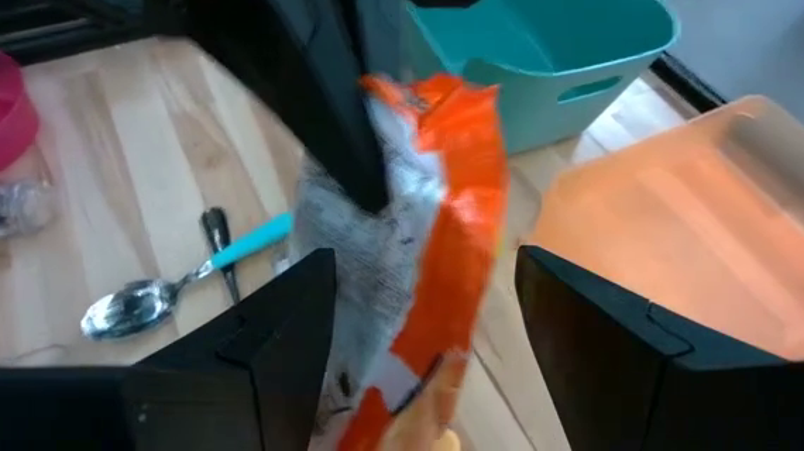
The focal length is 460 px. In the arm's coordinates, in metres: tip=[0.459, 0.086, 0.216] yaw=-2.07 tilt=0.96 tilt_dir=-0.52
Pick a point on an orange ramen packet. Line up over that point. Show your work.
Orange ramen packet: pixel (415, 251)
Spot straight below the gripper: (437, 273)
Error right in the image: about -0.007 m
Error up in the image: about -0.004 m
Image right, in the arm's axes = (cos(yaw), sin(yaw)) = (cos(-2.07), sin(-2.07)) = (-0.479, -0.878)
Image up, in the arm's axes = (-sin(yaw), cos(yaw)) = (0.878, -0.479)
Move = error right * image right + error up * image up = -0.007 * (-0.479, -0.878) + (-0.004) * (0.878, -0.479) = (0.000, 0.008) m
Goal = tip + move = (0.459, 0.086) + (0.000, 0.008) = (0.459, 0.094) m
Length of the move = sqrt(0.000^2 + 0.008^2) = 0.008 m
Lined up already (within 0.02 m)? 0.008 < 0.02, so yes
